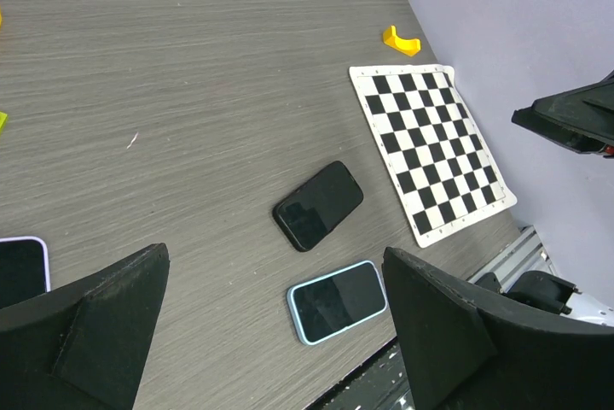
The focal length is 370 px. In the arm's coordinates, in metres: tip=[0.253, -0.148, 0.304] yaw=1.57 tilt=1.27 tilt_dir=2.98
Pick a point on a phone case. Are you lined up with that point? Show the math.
Phone case: at (306, 342)
Where the gripper would land if lowered vertically: (151, 308)
Offset right in the picture ≈ 0.187 m
Offset up in the picture ≈ -0.034 m
Picture right, in the arm's axes = (cos(yaw), sin(yaw)) = (cos(1.57), sin(1.57)) = (0.001, 1.000)
Picture up, in the arm's axes = (-sin(yaw), cos(yaw)) = (-1.000, 0.001)
Move = offset right × picture right + offset up × picture up = 0.187 × (0.001, 1.000) + (-0.034) × (-1.000, 0.001) = (0.034, 0.187) m
New position = tip + move = (0.253, -0.148) + (0.034, 0.187) = (0.287, 0.039) m
Distance to move = √(0.034² + 0.187²) = 0.190 m
Lined up (within 0.02 m)? 0.190 ≥ 0.02, so no
